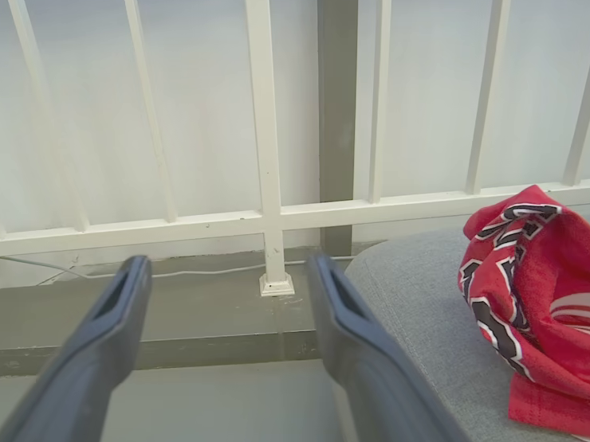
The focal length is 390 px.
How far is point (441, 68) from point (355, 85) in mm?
222

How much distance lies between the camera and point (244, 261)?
99.4 centimetres

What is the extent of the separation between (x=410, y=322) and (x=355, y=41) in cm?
68.2

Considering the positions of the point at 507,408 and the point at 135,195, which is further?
the point at 135,195

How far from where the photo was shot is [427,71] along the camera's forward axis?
0.99 meters

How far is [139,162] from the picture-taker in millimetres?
963

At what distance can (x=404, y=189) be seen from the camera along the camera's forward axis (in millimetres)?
1105

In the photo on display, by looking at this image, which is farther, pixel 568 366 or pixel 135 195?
pixel 135 195

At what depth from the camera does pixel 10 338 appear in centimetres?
71.5

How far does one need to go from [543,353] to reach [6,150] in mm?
1097

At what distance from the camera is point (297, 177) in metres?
1.05

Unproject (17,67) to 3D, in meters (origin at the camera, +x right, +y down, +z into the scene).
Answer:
(-0.640, -0.364, 0.802)

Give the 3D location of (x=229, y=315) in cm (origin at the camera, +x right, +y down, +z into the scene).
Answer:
(-13.4, 19.7, 79.1)

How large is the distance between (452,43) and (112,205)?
3.017 ft

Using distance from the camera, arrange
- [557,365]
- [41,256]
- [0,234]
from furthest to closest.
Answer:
[41,256] > [0,234] > [557,365]

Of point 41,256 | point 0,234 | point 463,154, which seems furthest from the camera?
point 463,154

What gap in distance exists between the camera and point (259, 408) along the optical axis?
26.38 inches

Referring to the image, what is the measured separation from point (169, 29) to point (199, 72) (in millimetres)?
114

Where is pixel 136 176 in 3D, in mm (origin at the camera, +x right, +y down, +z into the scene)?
(-415, -120, 978)

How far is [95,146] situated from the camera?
0.93 m

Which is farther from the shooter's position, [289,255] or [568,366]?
[289,255]

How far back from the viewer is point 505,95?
1.03m

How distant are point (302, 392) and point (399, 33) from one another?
793 mm
